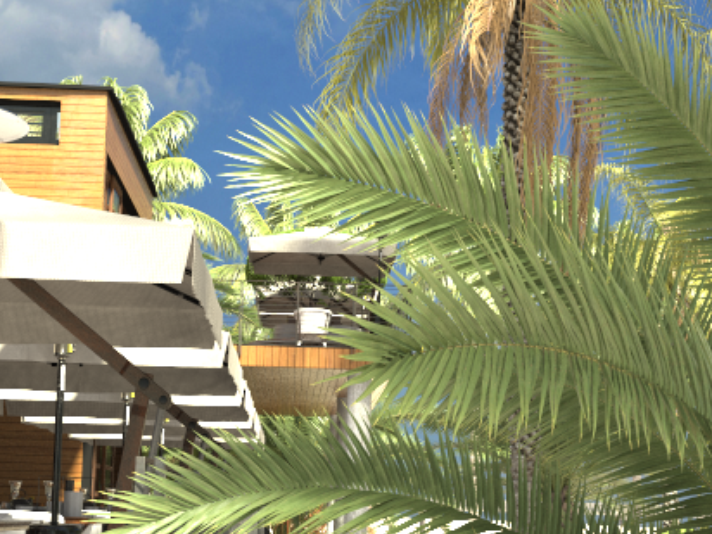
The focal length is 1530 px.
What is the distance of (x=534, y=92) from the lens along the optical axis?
1925 centimetres

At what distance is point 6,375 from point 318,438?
713 cm

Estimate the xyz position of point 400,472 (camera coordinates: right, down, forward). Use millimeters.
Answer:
(133, 620, 4585)

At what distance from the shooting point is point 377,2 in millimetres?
22229

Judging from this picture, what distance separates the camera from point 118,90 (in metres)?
47.7

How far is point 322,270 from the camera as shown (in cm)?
2698

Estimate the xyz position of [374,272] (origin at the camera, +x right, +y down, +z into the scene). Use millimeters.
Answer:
(318, 103, 27014)

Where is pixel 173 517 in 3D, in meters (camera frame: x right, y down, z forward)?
(-0.56, 0.77, 4.63)

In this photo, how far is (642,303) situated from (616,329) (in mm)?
113

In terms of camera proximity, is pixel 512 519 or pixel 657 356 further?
pixel 512 519

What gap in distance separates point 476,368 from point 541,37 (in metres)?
2.70

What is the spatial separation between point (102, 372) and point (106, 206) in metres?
13.6

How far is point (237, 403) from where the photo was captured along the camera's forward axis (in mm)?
12351

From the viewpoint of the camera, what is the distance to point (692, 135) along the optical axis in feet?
16.2

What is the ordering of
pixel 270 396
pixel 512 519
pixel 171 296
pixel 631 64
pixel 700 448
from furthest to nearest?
pixel 270 396, pixel 171 296, pixel 631 64, pixel 512 519, pixel 700 448

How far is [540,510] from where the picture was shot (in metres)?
4.49

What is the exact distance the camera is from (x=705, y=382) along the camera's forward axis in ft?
10.9

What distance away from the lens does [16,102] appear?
76.8 feet

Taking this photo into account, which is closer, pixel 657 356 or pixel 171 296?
pixel 657 356

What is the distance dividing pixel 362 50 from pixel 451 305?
2011 cm

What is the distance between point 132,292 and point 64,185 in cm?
1559

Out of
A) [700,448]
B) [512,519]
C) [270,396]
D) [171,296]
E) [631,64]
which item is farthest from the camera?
[270,396]
